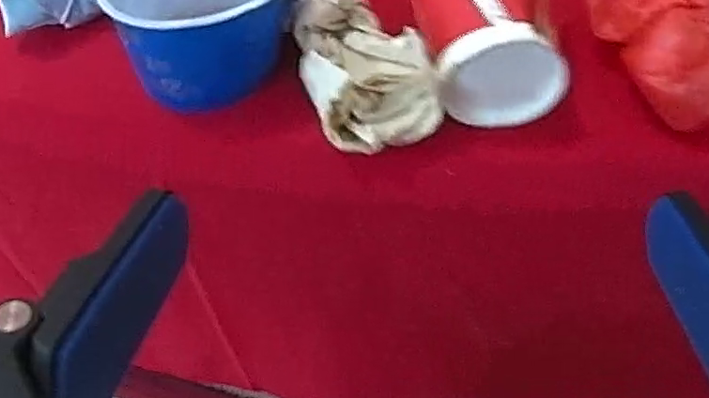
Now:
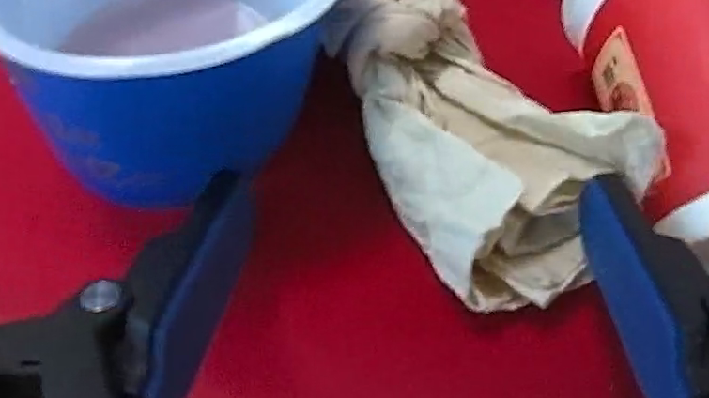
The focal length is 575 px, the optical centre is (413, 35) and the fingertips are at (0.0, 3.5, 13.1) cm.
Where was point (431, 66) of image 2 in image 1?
[345, 31]
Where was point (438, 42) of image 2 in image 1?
[348, 18]
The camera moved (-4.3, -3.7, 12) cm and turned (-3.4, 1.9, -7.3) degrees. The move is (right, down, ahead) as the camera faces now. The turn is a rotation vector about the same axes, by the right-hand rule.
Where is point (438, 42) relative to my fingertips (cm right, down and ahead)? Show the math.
In image 1: (348, 18)
Lens distortion: small
With the camera's turn undone = (348, 18) rotated by (3.4, -1.9, 7.3) degrees = (333, -26)
Shift in x = 333 - 438 = -105 px
Pixels from centre = 333 - 413 = -80 px
Depth = (focal length × move right - pixels from centre × move ahead) / shift = (575 × (-4.3) - (-80) × 12) / (-105) = (-2472.5 - (-960)) / (-105) = -1512.5 / (-105) = 14.4 cm
Right of the camera = (x - centre x) × depth / focal length = (438 - 413) × 14.4 / 575 = 0.6 cm
Down from the camera = (y - centre y) × depth / focal length = (42 - 35) × 14.4 / 575 = 0.2 cm
Offset = (right, down, depth) - fingertips = (0.6, 0.2, 14.4) - (0.0, 3.5, 13.1) = (0.6, -3.3, 1.3) cm
If I closed now, would that point be between the fingertips? no
